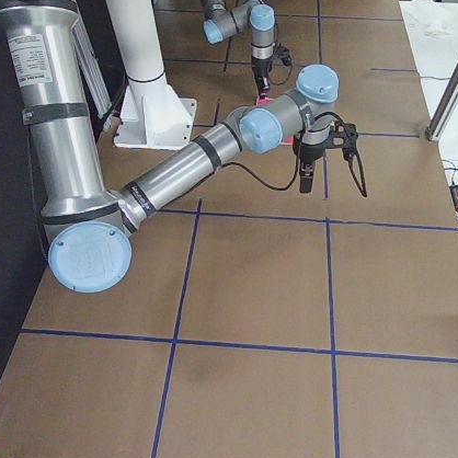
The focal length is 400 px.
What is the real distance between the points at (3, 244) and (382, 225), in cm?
107.2
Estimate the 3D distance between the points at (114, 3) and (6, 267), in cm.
76.7
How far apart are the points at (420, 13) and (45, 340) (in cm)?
229.4
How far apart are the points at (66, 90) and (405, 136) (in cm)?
120.8
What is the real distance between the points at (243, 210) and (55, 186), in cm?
71.0
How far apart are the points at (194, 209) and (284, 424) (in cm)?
66.0
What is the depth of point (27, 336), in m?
1.03
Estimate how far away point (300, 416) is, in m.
0.92
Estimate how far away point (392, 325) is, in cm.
104.9
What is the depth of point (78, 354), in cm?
100.4
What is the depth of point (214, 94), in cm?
158.9
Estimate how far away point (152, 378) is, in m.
0.97
